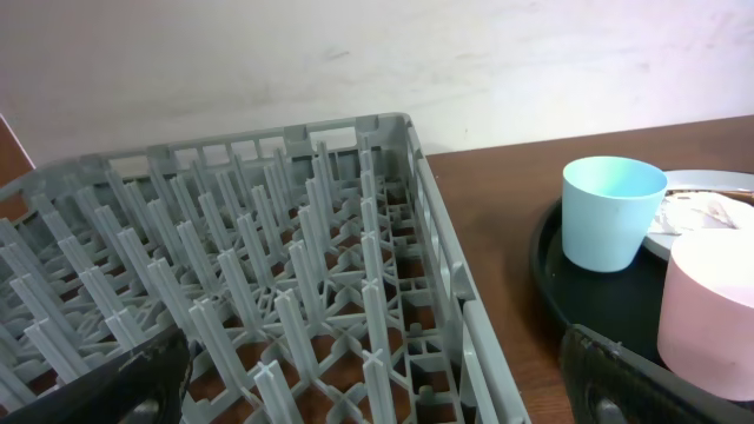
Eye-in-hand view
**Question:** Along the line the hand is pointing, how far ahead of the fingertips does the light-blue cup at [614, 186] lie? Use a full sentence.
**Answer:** The approach-axis offset between the TCP and the light-blue cup at [614, 186] is 24.8 cm.

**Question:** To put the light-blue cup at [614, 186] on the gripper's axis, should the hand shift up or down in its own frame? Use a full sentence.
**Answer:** In the gripper frame, pointing straight at the light-blue cup at [614, 186] requires the gripper to move down.

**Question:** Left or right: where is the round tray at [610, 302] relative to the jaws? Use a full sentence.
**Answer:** Aligning the TCP with the round tray at [610, 302] requires a shift to the right.

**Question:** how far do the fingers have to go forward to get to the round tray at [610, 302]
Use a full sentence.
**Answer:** The round tray at [610, 302] lies ahead of the gripper tips, along the gripper axis, by 17.6 cm.

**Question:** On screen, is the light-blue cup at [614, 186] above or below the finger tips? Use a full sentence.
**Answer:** In the image, the light-blue cup at [614, 186] is above the finger tips.

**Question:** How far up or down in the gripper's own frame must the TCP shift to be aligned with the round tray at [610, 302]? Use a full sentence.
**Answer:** The up/down move of the end effector in its own frame that lines it up with the round tray at [610, 302] is 13.0 cm down.

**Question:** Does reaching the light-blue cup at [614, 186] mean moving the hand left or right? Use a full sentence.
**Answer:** The light-blue cup at [614, 186] lies to the gripper's right.

